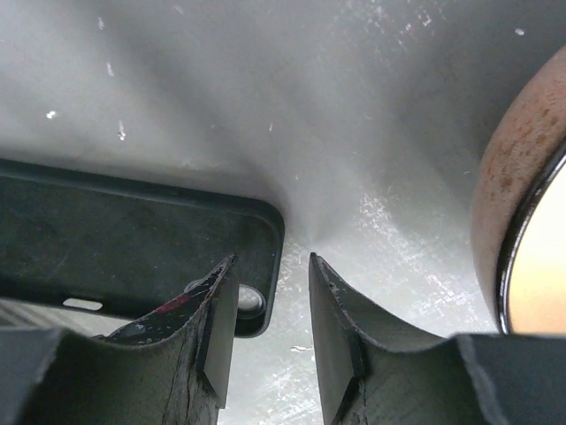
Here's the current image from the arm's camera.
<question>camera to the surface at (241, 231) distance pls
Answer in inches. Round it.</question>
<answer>Approx. 6 in</answer>
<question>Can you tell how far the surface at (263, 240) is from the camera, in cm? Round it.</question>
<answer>Approx. 16 cm</answer>
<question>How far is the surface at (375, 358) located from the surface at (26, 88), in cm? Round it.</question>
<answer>Approx. 16 cm</answer>
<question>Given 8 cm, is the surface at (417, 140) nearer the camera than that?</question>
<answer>No</answer>
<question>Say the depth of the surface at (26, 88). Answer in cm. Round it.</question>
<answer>Approx. 13 cm</answer>
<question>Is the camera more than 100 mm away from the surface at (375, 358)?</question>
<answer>No</answer>
